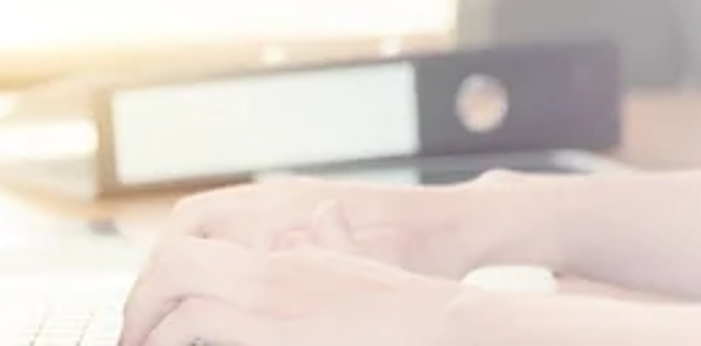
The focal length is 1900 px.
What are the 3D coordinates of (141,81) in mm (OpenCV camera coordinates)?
(-152, -67, 1381)

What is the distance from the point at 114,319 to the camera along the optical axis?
95 cm

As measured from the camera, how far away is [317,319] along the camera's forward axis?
0.79 metres

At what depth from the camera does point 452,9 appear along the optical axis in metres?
2.79

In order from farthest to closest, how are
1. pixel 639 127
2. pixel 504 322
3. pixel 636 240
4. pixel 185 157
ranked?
pixel 639 127 > pixel 185 157 > pixel 636 240 > pixel 504 322

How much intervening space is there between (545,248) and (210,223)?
19cm

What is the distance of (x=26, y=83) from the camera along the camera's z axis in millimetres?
2733

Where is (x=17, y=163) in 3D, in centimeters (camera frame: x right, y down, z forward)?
(-27, -1, 154)

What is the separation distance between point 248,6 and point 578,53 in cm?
166

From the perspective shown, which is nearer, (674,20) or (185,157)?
(185,157)

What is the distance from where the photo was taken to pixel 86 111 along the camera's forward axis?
163 cm

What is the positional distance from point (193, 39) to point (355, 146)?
1.57 m

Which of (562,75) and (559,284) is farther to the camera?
(562,75)

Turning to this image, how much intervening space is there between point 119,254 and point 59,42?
6.03 ft

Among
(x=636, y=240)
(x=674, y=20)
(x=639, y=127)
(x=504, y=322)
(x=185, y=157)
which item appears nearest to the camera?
(x=504, y=322)

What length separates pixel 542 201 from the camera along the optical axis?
1.07 meters

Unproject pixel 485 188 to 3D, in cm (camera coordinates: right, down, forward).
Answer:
(8, 1, 109)

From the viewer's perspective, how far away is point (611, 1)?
93.5 inches

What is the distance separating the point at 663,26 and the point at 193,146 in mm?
1098

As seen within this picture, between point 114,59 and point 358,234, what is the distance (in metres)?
1.82

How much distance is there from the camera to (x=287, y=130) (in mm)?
1446

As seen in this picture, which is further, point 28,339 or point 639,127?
point 639,127

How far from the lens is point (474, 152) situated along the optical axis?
149 cm
